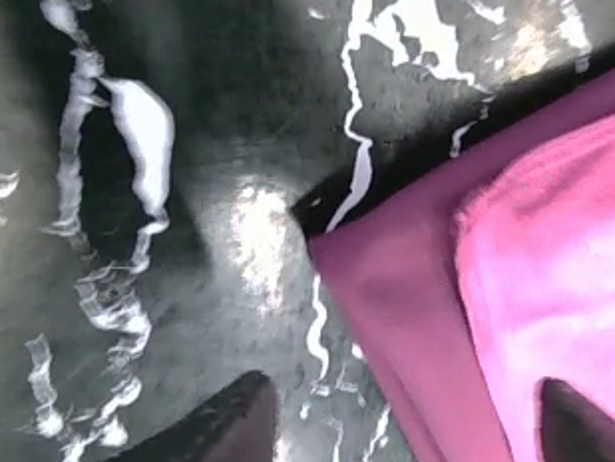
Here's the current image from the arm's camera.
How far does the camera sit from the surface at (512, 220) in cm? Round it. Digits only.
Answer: 17
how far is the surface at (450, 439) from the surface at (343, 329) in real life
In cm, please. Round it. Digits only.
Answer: 4
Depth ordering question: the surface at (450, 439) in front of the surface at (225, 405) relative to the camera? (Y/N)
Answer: N.
